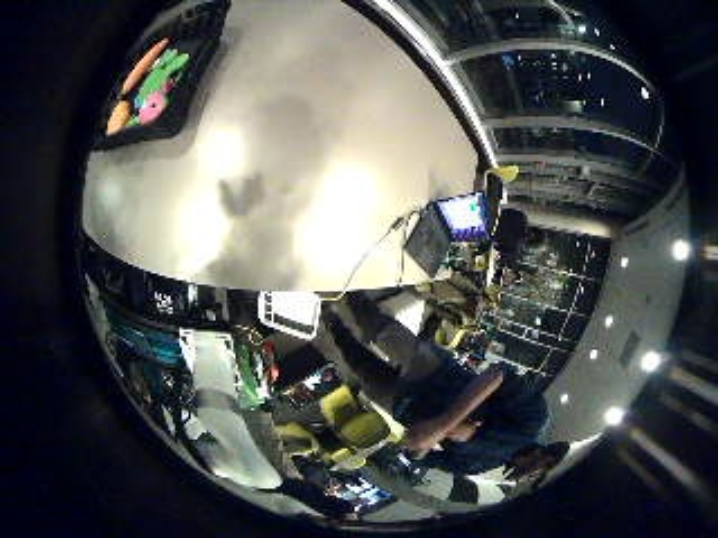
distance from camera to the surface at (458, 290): 1.45 m
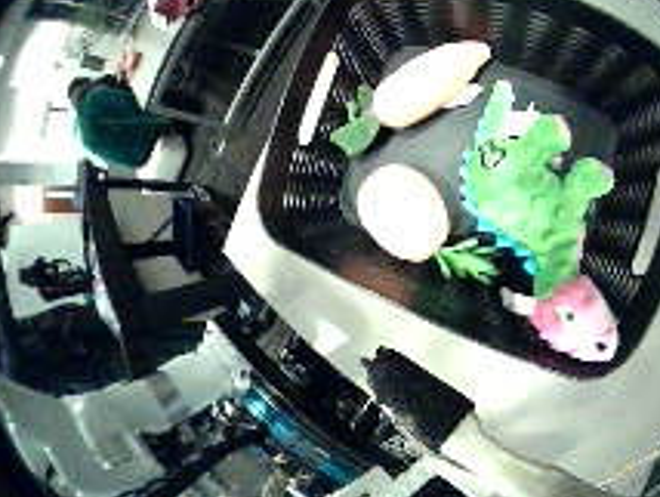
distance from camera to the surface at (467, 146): 0.22 m
